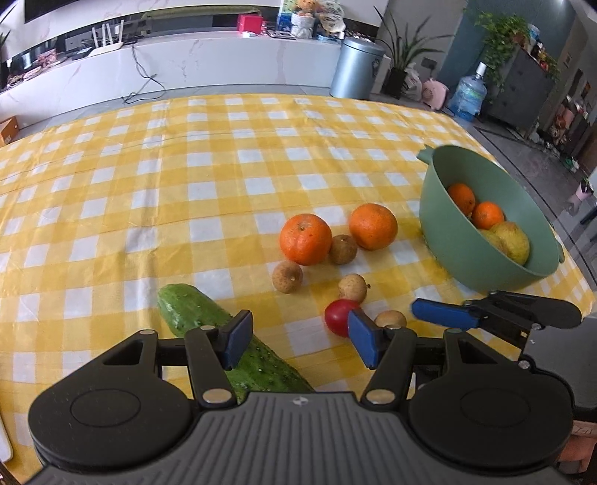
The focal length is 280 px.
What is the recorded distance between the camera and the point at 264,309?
21.4 centimetres

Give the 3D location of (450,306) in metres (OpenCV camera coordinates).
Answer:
(0.112, 0.042, 0.183)

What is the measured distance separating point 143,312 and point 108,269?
0.057 m

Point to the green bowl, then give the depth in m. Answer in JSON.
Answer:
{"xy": [440, 209], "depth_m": 0.233}

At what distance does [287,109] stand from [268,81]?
1323mm

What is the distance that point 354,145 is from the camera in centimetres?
39.1

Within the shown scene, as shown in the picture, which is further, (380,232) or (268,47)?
(268,47)

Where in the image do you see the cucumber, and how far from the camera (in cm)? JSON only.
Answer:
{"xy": [256, 365], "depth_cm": 15.2}

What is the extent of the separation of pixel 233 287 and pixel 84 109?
1.693 meters

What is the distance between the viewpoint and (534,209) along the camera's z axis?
273 millimetres

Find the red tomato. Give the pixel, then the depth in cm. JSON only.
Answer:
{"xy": [338, 317], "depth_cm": 19.8}

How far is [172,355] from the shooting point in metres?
0.088

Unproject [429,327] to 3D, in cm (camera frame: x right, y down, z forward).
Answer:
(11.8, 7.1, 22.7)

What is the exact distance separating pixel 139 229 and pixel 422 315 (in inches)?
10.21

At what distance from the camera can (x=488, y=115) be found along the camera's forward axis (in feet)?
7.254

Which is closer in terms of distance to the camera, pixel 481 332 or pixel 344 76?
pixel 481 332

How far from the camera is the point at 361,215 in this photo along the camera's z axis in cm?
25.4

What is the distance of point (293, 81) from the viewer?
152.5 centimetres

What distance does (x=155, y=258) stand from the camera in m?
0.220

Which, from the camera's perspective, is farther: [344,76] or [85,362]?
[344,76]
